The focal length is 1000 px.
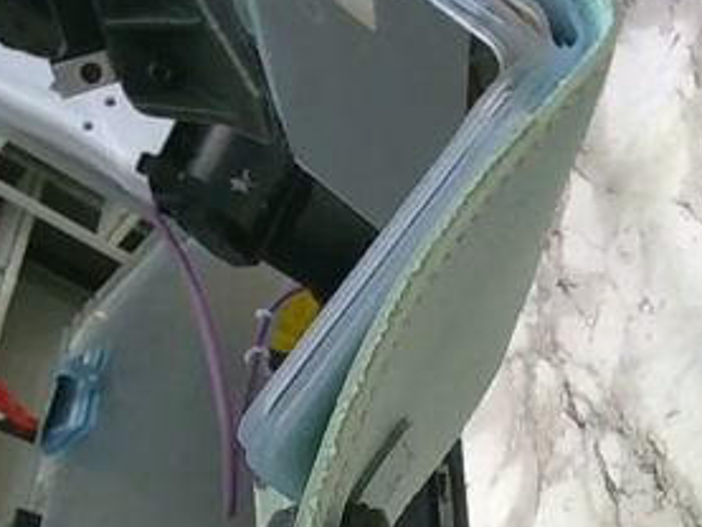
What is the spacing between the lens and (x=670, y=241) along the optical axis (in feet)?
1.424

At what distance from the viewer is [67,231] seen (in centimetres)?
297.7

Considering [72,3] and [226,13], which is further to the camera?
[72,3]

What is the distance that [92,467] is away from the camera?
88.2cm

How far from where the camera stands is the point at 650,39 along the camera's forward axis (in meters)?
0.524

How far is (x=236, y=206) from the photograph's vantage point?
0.565m

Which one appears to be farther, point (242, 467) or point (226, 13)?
point (242, 467)

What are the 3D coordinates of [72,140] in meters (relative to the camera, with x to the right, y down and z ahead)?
(-0.155, -0.067, 0.571)

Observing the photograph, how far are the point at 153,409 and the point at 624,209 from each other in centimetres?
48.7

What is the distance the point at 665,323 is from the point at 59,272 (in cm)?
281.9

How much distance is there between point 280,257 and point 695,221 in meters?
0.267

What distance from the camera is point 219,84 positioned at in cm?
25.8

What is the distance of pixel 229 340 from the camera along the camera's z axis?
2.504 feet

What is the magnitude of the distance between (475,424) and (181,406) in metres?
0.362

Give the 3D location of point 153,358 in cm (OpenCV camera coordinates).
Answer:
(-17.6, 8.6, 88.9)

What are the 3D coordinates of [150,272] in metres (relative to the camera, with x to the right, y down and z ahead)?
(-0.202, 0.011, 1.018)

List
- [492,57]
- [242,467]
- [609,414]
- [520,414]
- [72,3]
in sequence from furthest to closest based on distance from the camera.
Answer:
[242,467] → [520,414] → [609,414] → [72,3] → [492,57]

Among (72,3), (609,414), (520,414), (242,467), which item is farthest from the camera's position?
(242,467)

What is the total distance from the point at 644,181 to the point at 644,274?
55 mm

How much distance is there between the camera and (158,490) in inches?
29.03

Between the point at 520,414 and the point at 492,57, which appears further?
the point at 520,414

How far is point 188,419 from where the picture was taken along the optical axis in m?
0.757

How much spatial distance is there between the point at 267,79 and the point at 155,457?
0.597 m
